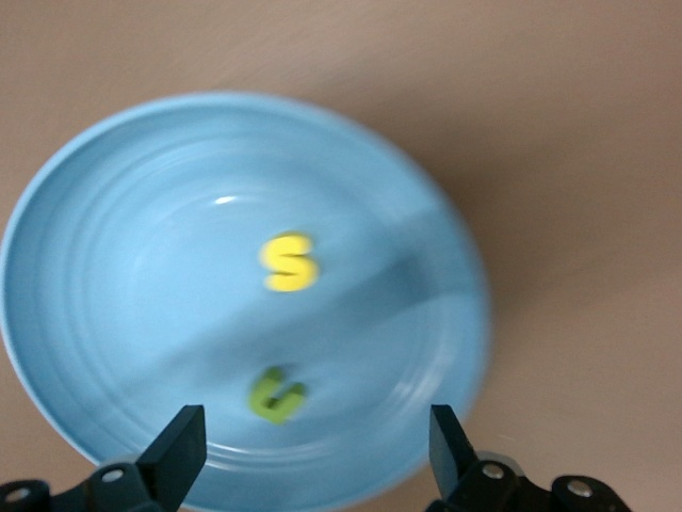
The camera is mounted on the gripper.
Relative to the jaws and in their own frame, the blue plate at 96,213 is 9.0 cm to the left, 8.1 cm up and 0.9 cm forward.
